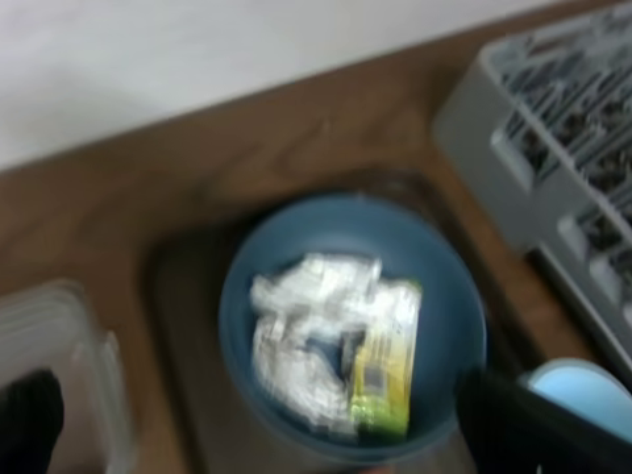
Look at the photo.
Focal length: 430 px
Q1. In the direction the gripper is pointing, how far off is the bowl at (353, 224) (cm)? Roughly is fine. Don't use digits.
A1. Twenty-seven centimetres.

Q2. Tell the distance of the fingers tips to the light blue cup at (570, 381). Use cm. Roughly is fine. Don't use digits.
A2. Twenty-nine centimetres.

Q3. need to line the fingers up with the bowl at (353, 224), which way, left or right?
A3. Right.

